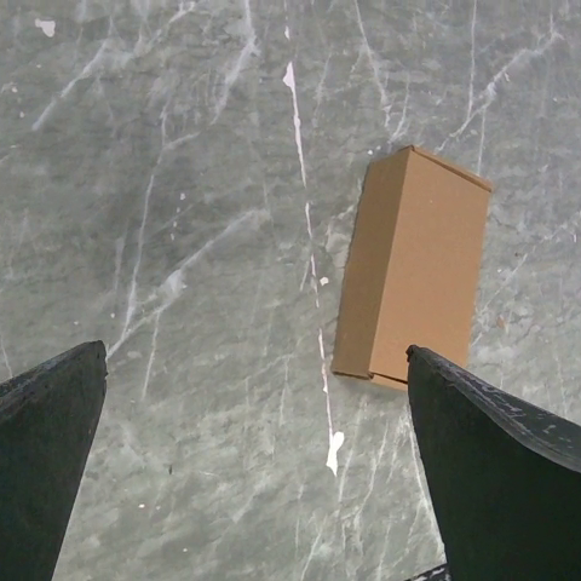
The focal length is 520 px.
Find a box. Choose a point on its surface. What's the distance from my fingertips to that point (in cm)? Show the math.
Where the fingertips would meet: pixel (254, 355), depth ≈ 14.9 cm
Box: pixel (421, 218), depth ≈ 39.8 cm
Forward = object depth − fingertip depth = 39.8 − 14.9 = 24.9 cm
Right of the fingertips ≈ 11.7 cm
Down from the fingertips ≈ -7.5 cm
Distance = √(forward² + right² + down²) = √(24.9² + 11.7² + (-7.5)²) = 28.5 cm
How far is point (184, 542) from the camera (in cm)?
35.1
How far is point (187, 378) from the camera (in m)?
0.360
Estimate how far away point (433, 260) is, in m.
0.401
